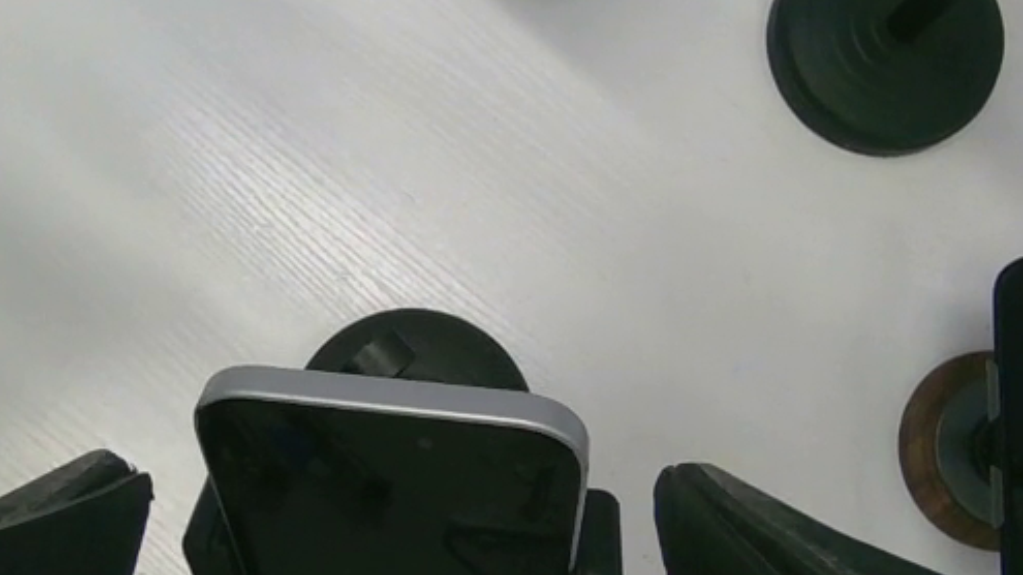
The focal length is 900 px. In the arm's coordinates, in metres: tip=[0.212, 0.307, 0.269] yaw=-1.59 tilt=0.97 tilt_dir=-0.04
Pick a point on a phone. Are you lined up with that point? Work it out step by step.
Phone: pixel (397, 487)
Where the gripper would land, going straight down: (397, 458)
Gap right in the image ≈ 0.000 m
Gap up in the image ≈ -0.005 m
Image right, in the arm's axes = (cos(yaw), sin(yaw)) = (cos(-1.59), sin(-1.59)) = (-0.019, -1.000)
Image up, in the arm's axes = (-sin(yaw), cos(yaw)) = (1.000, -0.019)
Move = gap right × image right + gap up × image up = 0.000 × (-0.019, -1.000) + (-0.005) × (1.000, -0.019) = (-0.005, 0.000) m
Goal = tip + move = (0.212, 0.307) + (-0.005, 0.000) = (0.207, 0.307) m
Length of the move = √((-0.005)² + 0.000²) = 0.005 m
Lined up (within 0.02 m)? 0.005 < 0.02, so yes
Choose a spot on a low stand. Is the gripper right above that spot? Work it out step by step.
Low stand: pixel (410, 344)
Where the gripper would land, going straight down: (397, 458)
Gap right in the image ≈ 0.009 m
Gap up in the image ≈ 0.045 m
Image right, in the arm's axes = (cos(yaw), sin(yaw)) = (cos(-1.59), sin(-1.59)) = (-0.019, -1.000)
Image up, in the arm's axes = (-sin(yaw), cos(yaw)) = (1.000, -0.019)
Move = gap right × image right + gap up × image up = 0.009 × (-0.019, -1.000) + 0.045 × (1.000, -0.019) = (0.045, -0.010) m
Goal = tip + move = (0.212, 0.307) + (0.045, -0.010) = (0.257, 0.297) m
Length of the move = √(0.045² + (-0.010)²) = 0.046 m
Lined up (within 0.02 m)? 0.046 ≥ 0.02, so no
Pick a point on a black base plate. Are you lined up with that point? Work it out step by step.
Black base plate: pixel (885, 94)
Where the gripper would land, going straight down: (397, 458)
Gap right in the image ≈ 0.233 m
Gap up in the image ≈ 0.166 m
Image right, in the arm's axes = (cos(yaw), sin(yaw)) = (cos(-1.59), sin(-1.59)) = (-0.019, -1.000)
Image up, in the arm's axes = (-sin(yaw), cos(yaw)) = (1.000, -0.019)
Move = gap right × image right + gap up × image up = 0.233 × (-0.019, -1.000) + 0.166 × (1.000, -0.019) = (0.162, -0.236) m
Goal = tip + move = (0.212, 0.307) + (0.162, -0.236) = (0.374, 0.071) m
Length of the move = √(0.162² + (-0.236)²) = 0.286 m
Lined up (within 0.02 m)? 0.286 ≥ 0.02, so no
